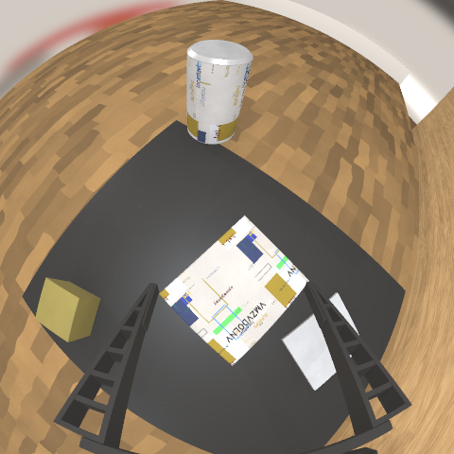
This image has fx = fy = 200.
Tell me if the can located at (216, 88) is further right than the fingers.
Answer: No.
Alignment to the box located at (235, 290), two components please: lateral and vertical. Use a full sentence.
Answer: For the TCP to aim directly at the box located at (235, 290), the required in-plane correction is 3 millimetres right and 14 millimetres down.
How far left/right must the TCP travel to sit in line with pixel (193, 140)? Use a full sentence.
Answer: Compared with the fingertips, pixel (193, 140) sits off to the side by 43 millimetres left.
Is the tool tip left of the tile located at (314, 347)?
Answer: Yes.
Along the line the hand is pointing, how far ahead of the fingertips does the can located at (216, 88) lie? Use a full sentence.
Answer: The forward offset of the can located at (216, 88) from the gripper's fingertips along the gripper's axis is 107 millimetres.
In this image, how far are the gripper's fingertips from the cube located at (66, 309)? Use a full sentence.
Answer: The cube located at (66, 309) is located 144 millimetres from the end effector's fingertips.
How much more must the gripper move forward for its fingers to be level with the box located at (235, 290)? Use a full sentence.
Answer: The gripper's remaining advance to be level with the box located at (235, 290) is 13 millimetres.
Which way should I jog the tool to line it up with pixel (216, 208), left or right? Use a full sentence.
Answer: The side of the gripper that pixel (216, 208) is on is the left.
